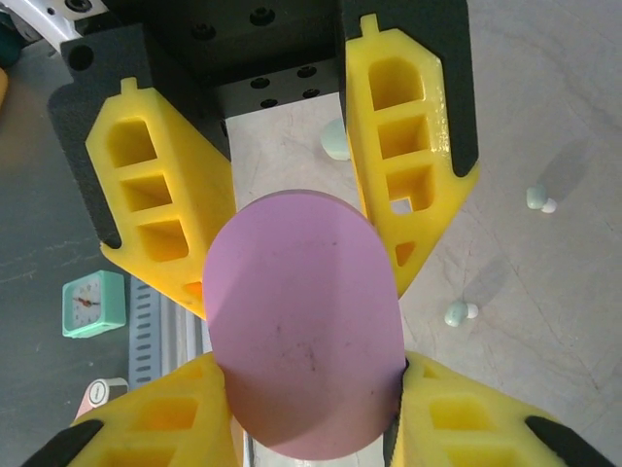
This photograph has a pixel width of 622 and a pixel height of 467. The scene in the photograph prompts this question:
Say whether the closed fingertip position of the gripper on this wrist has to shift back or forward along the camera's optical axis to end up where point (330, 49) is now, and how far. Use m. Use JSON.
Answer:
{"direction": "forward", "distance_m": 0.024}

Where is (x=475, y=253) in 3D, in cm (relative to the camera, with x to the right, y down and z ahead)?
(14.7, 1.6, 33.2)

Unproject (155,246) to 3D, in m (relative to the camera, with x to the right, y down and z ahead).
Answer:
(-0.037, 0.003, 0.094)

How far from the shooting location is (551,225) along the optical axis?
1.048 feet

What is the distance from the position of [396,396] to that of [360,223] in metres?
0.033

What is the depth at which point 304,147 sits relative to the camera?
0.421 metres

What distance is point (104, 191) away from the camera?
0.289 feet

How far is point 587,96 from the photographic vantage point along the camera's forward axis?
0.343 m

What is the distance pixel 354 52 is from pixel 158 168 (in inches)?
1.98

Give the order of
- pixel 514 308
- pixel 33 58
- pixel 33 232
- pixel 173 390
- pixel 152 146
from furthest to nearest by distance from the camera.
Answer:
pixel 33 58, pixel 33 232, pixel 514 308, pixel 152 146, pixel 173 390

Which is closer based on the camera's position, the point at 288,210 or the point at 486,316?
the point at 288,210

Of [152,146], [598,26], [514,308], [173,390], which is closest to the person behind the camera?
[173,390]

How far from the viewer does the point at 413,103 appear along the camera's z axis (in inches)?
3.24

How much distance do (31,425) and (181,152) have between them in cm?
48.6

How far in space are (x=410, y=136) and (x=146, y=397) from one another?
0.256ft

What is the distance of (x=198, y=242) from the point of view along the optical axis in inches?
3.61

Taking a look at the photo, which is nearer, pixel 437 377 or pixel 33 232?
pixel 437 377

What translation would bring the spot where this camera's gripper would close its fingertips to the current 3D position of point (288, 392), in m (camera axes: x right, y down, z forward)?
(-0.005, -0.003, -0.015)

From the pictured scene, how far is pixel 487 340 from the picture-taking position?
0.308 metres

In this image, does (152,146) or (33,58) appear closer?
(152,146)

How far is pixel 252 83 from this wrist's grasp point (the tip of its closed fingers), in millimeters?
91

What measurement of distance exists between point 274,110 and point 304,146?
0.067 meters

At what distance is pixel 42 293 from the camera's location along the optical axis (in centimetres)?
47.5

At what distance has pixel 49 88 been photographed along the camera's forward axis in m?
0.609

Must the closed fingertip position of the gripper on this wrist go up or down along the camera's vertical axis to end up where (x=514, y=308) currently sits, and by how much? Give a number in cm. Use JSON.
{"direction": "down", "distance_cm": 2.5}

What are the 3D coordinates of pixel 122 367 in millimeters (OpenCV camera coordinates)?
(-197, 142, 406)

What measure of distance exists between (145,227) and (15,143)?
2.184 ft
